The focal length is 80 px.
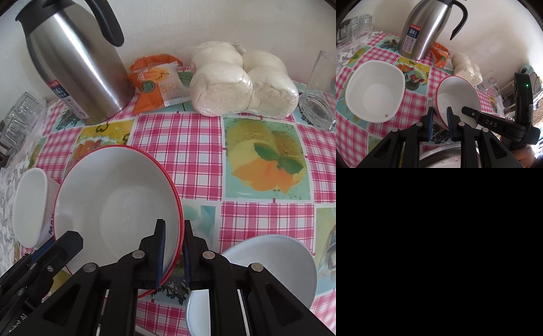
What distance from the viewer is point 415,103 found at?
183 mm

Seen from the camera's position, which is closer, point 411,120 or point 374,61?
point 374,61

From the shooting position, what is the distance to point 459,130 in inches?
2.80

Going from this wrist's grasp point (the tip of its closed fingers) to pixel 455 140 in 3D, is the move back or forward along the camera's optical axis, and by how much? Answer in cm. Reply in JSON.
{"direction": "back", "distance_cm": 6.6}

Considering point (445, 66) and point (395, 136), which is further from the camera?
point (445, 66)

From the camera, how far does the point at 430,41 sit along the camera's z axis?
0.220 meters

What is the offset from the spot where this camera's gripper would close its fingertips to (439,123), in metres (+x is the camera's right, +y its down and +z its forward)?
(0.000, 0.027, 0.003)

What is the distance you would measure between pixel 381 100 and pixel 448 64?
0.251 m

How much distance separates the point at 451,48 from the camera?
0.381 m

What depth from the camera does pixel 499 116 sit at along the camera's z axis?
38.7 centimetres

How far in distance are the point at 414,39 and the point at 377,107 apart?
20.1cm

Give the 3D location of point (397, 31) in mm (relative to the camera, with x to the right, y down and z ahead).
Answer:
(-203, -281, 274)

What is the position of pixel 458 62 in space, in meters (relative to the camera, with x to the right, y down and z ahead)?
(0.077, -0.105, 0.297)

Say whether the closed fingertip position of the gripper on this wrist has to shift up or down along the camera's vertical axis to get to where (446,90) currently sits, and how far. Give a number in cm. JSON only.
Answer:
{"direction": "up", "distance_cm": 3.1}

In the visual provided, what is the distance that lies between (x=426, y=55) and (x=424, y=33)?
10.2cm

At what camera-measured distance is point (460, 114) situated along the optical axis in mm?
184

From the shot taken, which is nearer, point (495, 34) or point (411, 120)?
point (411, 120)

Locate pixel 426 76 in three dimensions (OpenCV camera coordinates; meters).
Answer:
(-0.040, -0.041, 0.244)

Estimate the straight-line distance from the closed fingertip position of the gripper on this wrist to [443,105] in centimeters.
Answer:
5.5

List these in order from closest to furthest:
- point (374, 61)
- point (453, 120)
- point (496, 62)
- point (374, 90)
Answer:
1. point (453, 120)
2. point (374, 61)
3. point (374, 90)
4. point (496, 62)

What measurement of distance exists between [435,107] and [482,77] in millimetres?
378

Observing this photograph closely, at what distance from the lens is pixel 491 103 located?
39.2 centimetres

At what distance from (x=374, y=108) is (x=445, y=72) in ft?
0.858

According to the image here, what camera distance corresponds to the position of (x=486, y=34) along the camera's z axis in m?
0.283

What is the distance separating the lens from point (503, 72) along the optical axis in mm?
472

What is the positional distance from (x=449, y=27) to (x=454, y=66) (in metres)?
0.197

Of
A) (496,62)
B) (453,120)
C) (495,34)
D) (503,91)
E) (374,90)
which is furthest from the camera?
(503,91)
